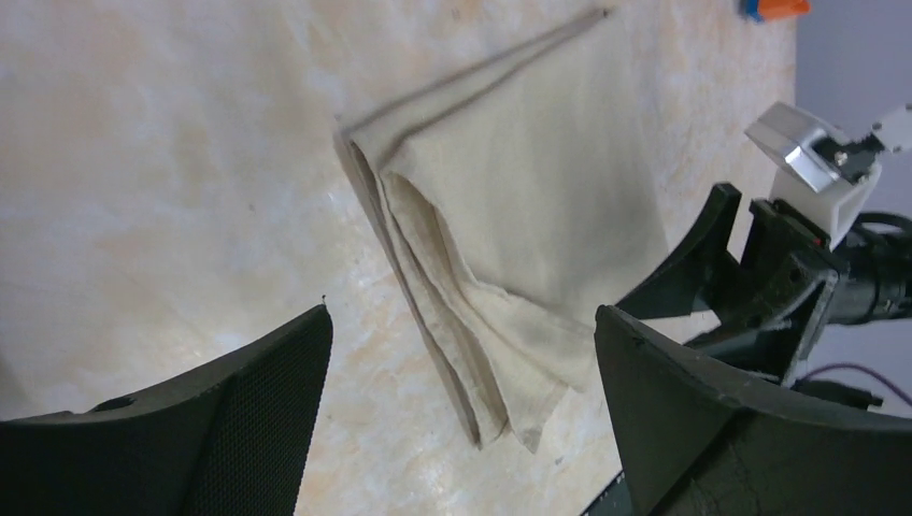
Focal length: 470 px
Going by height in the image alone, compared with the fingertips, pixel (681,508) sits lower.
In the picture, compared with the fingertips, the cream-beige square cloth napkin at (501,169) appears higher.
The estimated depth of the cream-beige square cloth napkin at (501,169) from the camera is 31.5 centimeters.
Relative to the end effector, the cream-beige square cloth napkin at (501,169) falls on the right.
